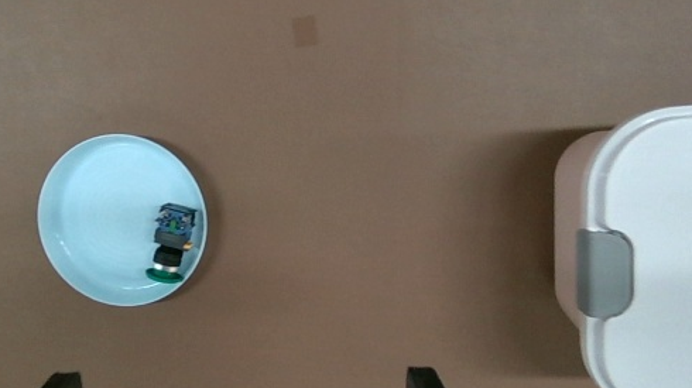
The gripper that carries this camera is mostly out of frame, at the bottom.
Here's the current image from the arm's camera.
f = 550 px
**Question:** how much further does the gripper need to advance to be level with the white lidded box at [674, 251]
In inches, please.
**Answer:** Approx. 8.9 in

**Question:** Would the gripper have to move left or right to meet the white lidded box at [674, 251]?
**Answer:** Right

